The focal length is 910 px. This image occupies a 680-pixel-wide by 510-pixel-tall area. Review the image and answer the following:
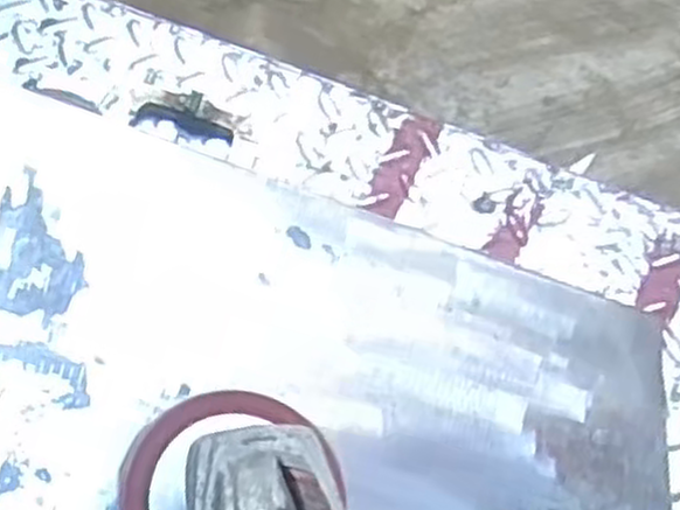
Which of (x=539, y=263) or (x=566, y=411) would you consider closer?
(x=566, y=411)

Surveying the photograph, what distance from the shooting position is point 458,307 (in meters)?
0.515

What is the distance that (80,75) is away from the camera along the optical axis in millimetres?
650

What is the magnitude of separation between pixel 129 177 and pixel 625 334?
32.2 centimetres

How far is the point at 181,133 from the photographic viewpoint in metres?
0.636

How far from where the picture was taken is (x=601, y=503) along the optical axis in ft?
1.723

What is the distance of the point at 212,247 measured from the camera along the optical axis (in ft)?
1.445

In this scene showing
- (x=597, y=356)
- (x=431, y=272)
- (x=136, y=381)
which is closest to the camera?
(x=136, y=381)

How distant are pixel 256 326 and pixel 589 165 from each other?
662mm

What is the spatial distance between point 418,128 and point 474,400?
0.228 metres

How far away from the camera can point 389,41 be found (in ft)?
3.528

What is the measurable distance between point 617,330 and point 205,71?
326 millimetres

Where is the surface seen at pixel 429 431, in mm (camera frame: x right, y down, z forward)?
(45, 91, 476)

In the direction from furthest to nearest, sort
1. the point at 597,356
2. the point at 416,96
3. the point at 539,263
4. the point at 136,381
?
the point at 416,96 → the point at 539,263 → the point at 597,356 → the point at 136,381

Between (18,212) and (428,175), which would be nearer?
(18,212)

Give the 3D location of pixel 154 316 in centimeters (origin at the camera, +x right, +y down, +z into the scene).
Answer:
(-8.4, 2.8, 40.7)

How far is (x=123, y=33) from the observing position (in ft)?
2.186

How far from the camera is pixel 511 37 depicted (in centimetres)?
108.7

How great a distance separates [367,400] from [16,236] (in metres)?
0.191

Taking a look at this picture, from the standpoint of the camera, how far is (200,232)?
1.445 ft

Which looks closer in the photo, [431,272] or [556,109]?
[431,272]

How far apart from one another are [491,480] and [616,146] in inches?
24.72

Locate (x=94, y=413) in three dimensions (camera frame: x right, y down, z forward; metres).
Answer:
(-0.104, 0.067, 0.375)
